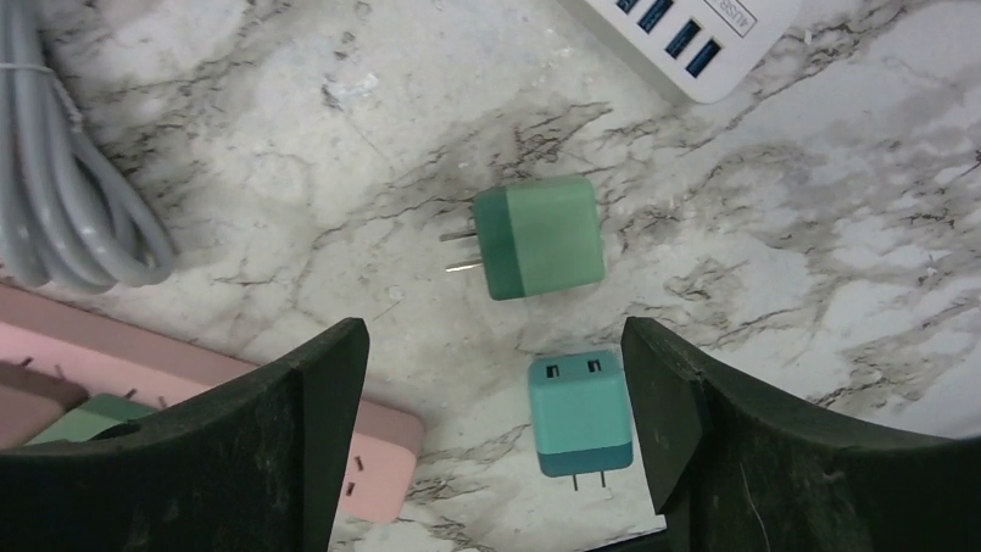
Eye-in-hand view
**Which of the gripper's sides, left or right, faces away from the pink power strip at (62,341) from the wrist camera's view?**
right

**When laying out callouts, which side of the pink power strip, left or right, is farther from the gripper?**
left

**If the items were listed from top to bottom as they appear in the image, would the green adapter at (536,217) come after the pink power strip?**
no

